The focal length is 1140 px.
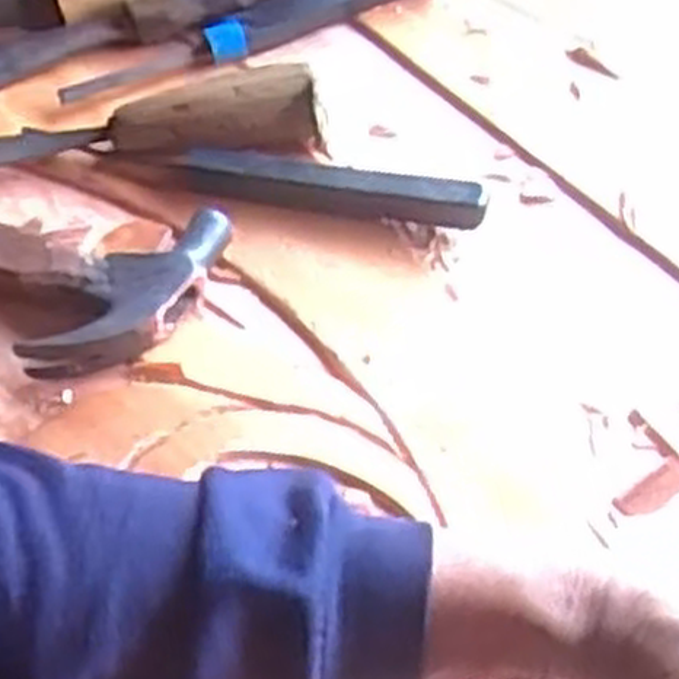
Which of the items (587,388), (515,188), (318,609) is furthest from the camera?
(515,188)

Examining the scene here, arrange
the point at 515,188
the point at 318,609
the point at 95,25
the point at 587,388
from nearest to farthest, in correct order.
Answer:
the point at 318,609, the point at 587,388, the point at 515,188, the point at 95,25

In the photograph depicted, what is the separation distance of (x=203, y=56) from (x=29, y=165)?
11.9 centimetres

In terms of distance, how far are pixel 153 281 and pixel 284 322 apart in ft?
0.213

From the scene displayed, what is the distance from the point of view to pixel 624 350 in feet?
1.713

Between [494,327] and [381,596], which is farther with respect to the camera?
[494,327]

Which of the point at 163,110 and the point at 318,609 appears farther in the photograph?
the point at 163,110

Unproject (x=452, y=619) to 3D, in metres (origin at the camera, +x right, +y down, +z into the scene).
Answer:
(0.034, 0.084, 0.339)

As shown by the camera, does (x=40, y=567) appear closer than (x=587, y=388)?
Yes

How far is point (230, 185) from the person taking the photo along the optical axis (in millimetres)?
581

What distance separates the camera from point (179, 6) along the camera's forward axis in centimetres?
64.2

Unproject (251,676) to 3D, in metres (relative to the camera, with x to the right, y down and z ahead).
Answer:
(-0.027, 0.102, 0.345)

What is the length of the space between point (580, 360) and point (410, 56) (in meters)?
0.220

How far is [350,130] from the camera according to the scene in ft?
2.006

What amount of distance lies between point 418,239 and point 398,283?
3.0 centimetres

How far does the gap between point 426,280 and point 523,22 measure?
0.187 meters

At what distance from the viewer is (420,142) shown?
0.616m

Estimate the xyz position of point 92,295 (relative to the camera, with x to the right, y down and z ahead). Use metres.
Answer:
(-0.114, -0.021, 0.533)

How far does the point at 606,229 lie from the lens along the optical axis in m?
0.565

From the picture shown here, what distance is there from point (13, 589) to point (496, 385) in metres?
0.251

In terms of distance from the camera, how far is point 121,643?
0.333 meters

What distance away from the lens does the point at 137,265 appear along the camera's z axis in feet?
1.766

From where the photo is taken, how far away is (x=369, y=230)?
1.875 feet
